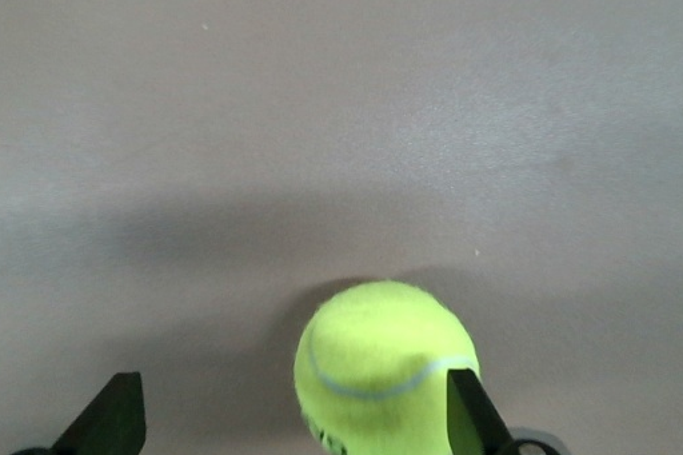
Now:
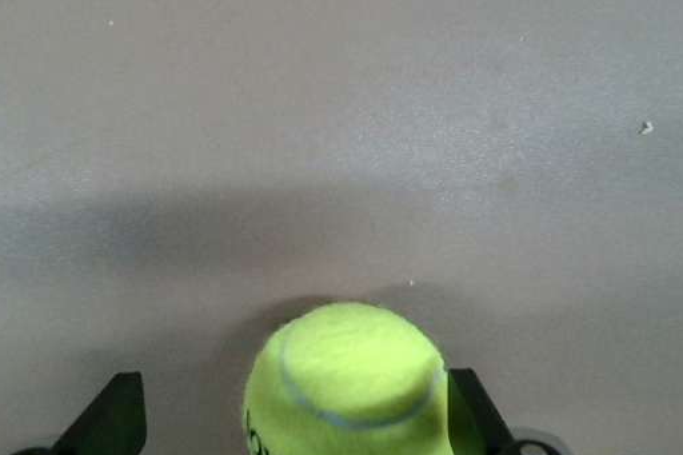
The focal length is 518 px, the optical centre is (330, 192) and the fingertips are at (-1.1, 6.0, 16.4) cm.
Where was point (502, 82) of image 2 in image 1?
[556, 71]
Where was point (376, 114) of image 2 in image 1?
[443, 102]
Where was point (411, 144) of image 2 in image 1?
[474, 128]
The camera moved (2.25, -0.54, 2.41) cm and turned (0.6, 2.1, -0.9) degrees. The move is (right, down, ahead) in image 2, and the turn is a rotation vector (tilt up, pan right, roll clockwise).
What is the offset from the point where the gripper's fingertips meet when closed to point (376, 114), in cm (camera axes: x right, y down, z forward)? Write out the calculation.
Same point in image 1: (443, 102)
Lens distortion: small
Without the rotation = (443, 102) rotated by (-0.6, -2.1, 0.9) degrees = (424, 110)
Shift in x = 424 - 376 = 48 px
Pixels from centre = 424 - 330 = 94 px
Depth = (focal length * move right - pixels from centre * move ahead) / shift = (518 * 2.25 - 94 * 2.41) / 48 = (1165.5 - 226.54) / 48 = 938.96 / 48 = 19.6 cm
Right of the camera = (x - centre x) * depth / focal length = (376 - 330) * 19.6 / 518 = 1.7 cm
Down from the camera = (y - centre y) * depth / focal length = (114 - 192) * 19.6 / 518 = -3.0 cm
Offset = (right, down, depth) - fingertips = (1.7, -3.0, 19.6) - (-1.1, 6.0, 16.4) = (2.8, -9.0, 3.2) cm
Would closing now pinch that exact spot? no
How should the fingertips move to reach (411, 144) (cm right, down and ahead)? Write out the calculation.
Same point in image 1: (474, 128)
Lens distortion: small
Without the rotation = (474, 128) rotated by (-0.6, -2.1, 0.9) degrees = (455, 136)
Shift in x = 455 - 411 = 44 px
Pixels from centre = 455 - 330 = 125 px
Depth = (focal length * move right - pixels from centre * move ahead) / shift = (518 * 2.25 - 125 * 2.41) / 44 = (1165.5 - 301.25) / 44 = 864.25 / 44 = 19.6 cm
Right of the camera = (x - centre x) * depth / focal length = (411 - 330) * 19.6 / 518 = 3.1 cm
Down from the camera = (y - centre y) * depth / focal length = (144 - 192) * 19.6 / 518 = -1.8 cm
Offset = (right, down, depth) - fingertips = (3.1, -1.8, 19.6) - (-1.1, 6.0, 16.4) = (4.2, -7.8, 3.2) cm
Would closing now pinch that exact spot? no
